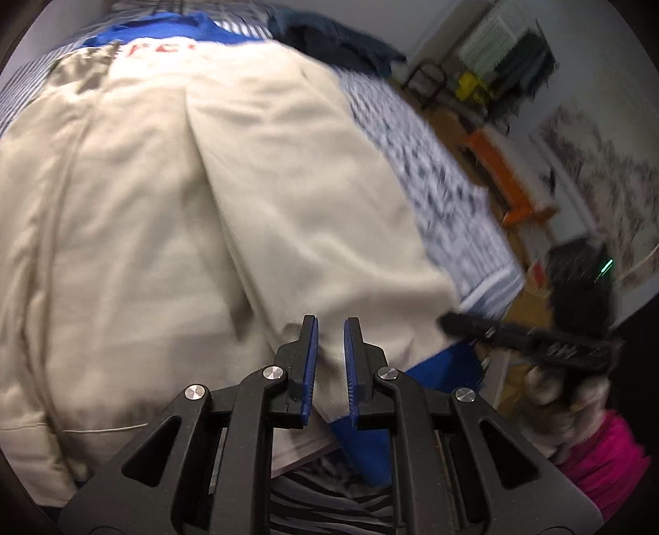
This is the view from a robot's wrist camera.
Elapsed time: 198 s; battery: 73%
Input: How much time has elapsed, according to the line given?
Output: 198 seconds
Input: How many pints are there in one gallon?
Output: 8 pints
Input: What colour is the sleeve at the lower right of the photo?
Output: The sleeve is bright pink.
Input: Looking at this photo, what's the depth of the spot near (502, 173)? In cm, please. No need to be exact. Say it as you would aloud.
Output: one hundred forty-three centimetres
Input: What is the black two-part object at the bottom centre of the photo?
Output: It is a gripper with two jaws.
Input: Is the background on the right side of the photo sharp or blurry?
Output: The background on the right side is blurry.
